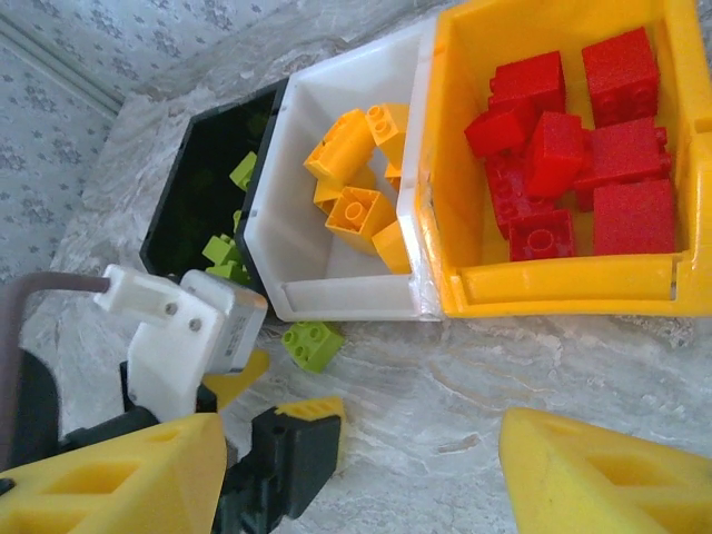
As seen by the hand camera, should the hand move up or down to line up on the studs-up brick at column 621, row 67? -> Up.
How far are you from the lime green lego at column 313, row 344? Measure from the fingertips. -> About 20cm.
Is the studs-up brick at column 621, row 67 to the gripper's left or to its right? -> Right.
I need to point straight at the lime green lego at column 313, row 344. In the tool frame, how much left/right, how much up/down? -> 3cm left, then 10cm down.
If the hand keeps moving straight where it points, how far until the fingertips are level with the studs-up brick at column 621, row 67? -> About 19cm.
